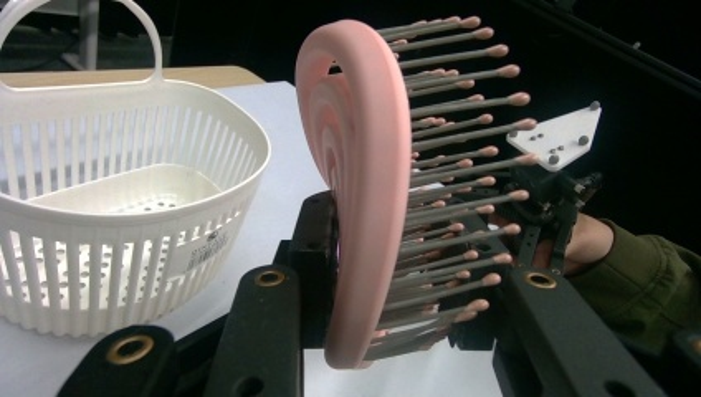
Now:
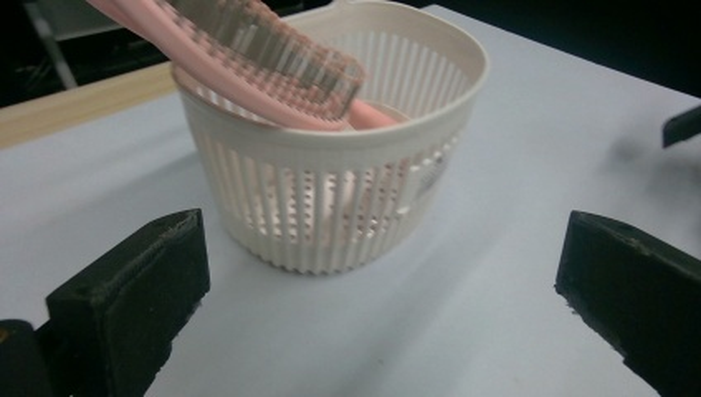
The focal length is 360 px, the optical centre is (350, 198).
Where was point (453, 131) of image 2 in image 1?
[226, 214]
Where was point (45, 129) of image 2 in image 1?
out of view
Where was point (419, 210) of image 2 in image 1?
[199, 277]
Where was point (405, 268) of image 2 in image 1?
[181, 331]
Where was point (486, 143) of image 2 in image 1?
[293, 215]
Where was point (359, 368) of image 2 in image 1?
out of view
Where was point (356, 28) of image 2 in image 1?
[171, 102]
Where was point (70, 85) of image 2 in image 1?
out of view
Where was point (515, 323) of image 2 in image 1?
hidden
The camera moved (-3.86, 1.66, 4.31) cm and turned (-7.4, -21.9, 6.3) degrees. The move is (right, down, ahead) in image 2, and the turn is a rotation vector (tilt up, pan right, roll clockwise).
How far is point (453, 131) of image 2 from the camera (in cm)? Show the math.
Match in image 1: (226, 214)
Lens distortion: small
Corrected for the turn = (226, 214) rotated by (7.4, 21.9, -6.3) degrees = (368, 173)
Disparity in x = 368 - 453 = -85 px
Pixels from centre = 368 - 350 = 18 px
Depth = (focal length * move right - pixels from centre * move ahead) / disparity = (360 * (-3.86) - 18 * 4.31) / (-85) = (-1389.6 - 77.58) / (-85) = -1467.18 / (-85) = 17.3 cm
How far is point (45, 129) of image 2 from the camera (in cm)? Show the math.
Match in image 1: out of view, so can't triangulate
Estimated depth ≈ 30.0 cm
